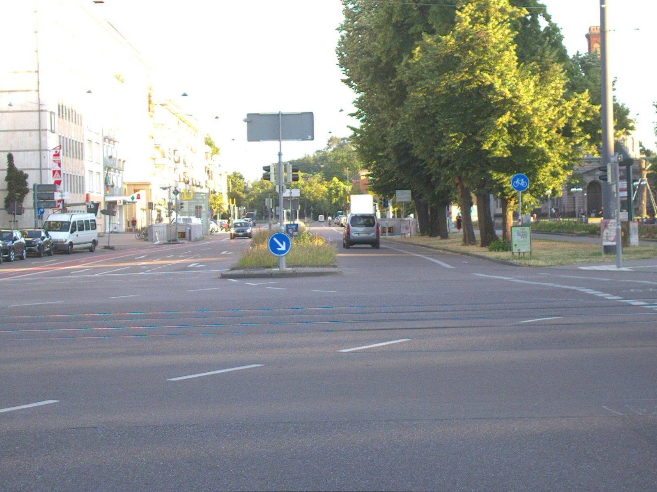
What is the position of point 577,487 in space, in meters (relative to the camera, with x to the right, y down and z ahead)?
(1.45, 1.40, 8.20)

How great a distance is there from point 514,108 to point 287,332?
35.5 meters

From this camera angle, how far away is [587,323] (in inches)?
727

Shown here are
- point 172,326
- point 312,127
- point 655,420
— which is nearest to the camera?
point 655,420

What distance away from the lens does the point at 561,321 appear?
1879 cm

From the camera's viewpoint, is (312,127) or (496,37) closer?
(312,127)

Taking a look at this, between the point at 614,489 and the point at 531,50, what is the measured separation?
5620cm

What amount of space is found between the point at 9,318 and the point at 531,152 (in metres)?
35.5

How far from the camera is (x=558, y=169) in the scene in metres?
53.7

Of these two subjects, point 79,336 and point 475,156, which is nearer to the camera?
point 79,336

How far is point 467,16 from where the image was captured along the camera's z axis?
63440 mm

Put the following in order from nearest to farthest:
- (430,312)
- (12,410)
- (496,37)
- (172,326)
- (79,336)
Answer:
1. (12,410)
2. (79,336)
3. (172,326)
4. (430,312)
5. (496,37)

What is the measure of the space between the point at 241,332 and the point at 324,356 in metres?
3.57

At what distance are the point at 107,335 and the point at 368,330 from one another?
3.41m

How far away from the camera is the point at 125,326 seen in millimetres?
19873

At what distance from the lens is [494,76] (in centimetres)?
5303

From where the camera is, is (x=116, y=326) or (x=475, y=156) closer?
(x=116, y=326)

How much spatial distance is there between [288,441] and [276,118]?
1280 inches

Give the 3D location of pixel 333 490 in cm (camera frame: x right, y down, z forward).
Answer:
(3, 140, 810)

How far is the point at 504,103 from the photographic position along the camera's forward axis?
54454 millimetres

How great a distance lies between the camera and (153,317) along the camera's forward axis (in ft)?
70.4

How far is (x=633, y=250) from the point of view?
48210 millimetres

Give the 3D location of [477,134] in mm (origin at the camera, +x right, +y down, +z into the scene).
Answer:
(5811, -4318, 54911)
